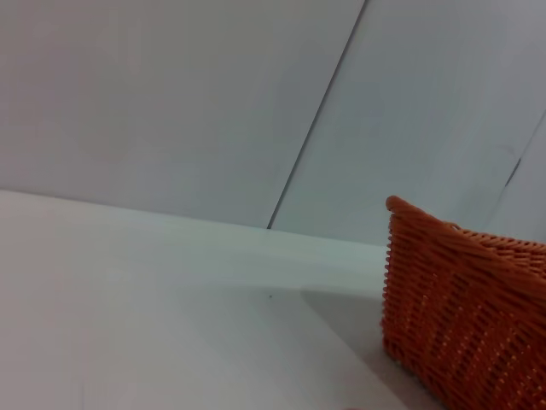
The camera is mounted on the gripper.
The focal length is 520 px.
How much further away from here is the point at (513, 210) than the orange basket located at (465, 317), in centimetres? 40.7 centimetres
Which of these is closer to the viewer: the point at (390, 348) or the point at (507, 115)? The point at (390, 348)
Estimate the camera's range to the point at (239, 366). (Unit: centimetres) 27.8 centimetres
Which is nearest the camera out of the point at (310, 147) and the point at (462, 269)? The point at (462, 269)
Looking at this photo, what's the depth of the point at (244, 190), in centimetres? 46.2 centimetres
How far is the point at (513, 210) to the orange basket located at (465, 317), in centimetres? 46.5 centimetres
